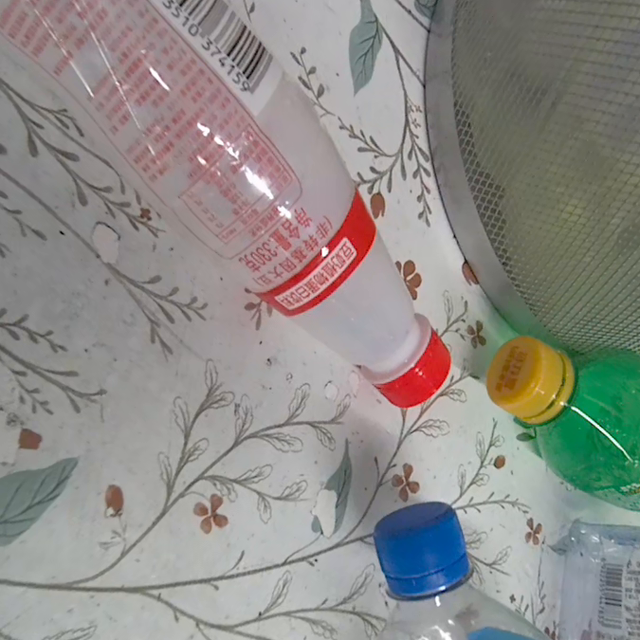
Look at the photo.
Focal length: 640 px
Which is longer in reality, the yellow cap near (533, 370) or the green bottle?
green bottle
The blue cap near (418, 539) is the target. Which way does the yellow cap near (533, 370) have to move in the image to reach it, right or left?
left
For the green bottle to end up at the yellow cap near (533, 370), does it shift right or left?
left
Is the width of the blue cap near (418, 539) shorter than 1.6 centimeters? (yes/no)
no
